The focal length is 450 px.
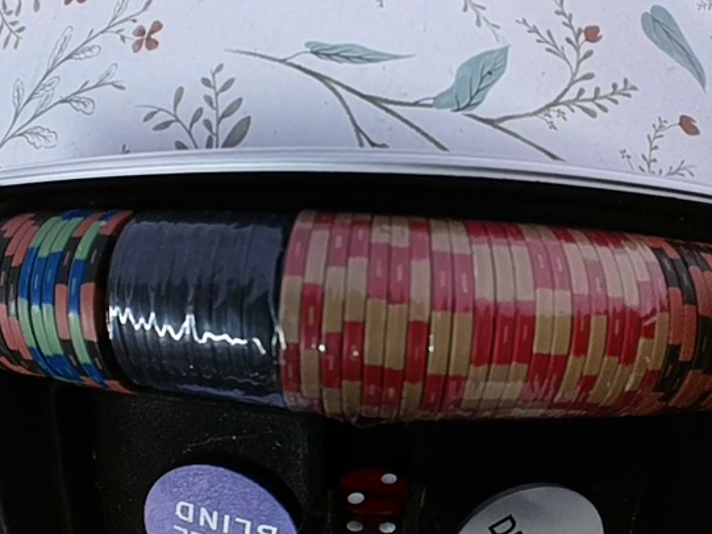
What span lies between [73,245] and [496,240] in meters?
0.079

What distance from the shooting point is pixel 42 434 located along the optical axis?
0.307 feet

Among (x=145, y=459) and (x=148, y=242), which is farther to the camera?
(x=145, y=459)

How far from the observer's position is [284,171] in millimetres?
79

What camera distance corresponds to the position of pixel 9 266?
2.90 inches

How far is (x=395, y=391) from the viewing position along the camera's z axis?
70 mm

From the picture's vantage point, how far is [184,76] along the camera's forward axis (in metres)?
0.118

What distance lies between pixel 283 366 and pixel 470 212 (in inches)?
1.76

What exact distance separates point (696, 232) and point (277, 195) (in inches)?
3.54

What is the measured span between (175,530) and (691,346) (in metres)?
0.134

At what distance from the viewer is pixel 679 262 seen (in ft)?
0.231

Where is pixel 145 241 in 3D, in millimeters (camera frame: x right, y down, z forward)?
(-39, -5, 76)

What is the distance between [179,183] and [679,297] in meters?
0.098

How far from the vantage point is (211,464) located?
10.5 centimetres

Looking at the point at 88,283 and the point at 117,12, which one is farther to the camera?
the point at 117,12

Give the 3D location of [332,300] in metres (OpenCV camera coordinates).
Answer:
(-0.004, 0.005, 0.069)

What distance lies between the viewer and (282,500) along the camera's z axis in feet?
0.342

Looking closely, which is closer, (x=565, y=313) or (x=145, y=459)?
(x=565, y=313)

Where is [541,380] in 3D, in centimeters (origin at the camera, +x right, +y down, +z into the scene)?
(3.1, 1.9, 6.8)

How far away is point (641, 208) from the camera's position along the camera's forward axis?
0.076 meters

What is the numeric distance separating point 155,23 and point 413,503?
0.513 feet
